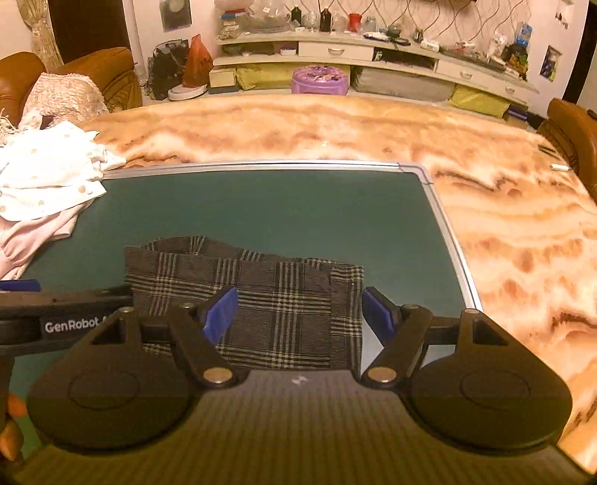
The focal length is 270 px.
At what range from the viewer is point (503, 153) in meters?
0.466

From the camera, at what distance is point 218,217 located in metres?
0.317

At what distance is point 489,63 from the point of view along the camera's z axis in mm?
1370

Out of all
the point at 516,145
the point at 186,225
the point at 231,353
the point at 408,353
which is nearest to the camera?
the point at 408,353

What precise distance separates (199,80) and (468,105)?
1861 mm

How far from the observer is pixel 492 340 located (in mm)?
69

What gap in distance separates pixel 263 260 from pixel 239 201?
0.324ft

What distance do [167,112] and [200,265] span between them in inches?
17.51

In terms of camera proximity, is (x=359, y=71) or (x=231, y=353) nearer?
(x=231, y=353)

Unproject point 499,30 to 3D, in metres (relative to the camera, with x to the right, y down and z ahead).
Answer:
(1.546, -1.548, 1.319)

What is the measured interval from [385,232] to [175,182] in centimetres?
28.2

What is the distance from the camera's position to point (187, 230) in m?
0.303

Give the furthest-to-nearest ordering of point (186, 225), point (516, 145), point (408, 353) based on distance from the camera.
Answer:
point (516, 145), point (186, 225), point (408, 353)

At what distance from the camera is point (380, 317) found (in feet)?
0.342

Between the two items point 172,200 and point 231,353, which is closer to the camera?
point 231,353

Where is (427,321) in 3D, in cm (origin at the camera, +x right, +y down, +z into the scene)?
(4.1, 3.0, 8.1)

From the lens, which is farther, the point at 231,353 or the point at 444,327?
the point at 231,353

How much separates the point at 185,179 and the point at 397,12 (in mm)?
1969

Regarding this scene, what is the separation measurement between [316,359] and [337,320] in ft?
0.129

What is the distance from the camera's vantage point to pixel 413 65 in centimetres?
148.2

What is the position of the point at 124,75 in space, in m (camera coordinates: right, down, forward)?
(-0.930, -0.796, 1.074)

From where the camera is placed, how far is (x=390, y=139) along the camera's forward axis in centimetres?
45.8

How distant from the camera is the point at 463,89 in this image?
4.951ft
